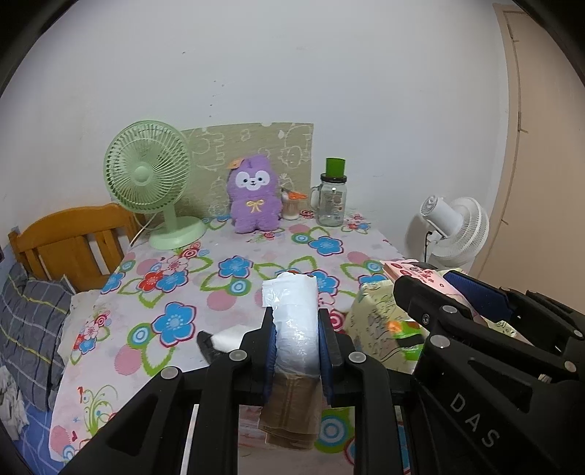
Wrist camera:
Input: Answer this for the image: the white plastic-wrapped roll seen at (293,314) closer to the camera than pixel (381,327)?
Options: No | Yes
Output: Yes
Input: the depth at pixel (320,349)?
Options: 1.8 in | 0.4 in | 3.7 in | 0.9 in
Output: 3.7 in
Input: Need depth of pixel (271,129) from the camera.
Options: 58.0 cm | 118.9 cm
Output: 58.0 cm
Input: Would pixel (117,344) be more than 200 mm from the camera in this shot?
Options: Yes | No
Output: Yes
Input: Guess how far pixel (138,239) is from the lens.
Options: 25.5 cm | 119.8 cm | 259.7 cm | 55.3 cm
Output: 55.3 cm
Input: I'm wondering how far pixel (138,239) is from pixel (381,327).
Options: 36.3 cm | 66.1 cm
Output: 66.1 cm
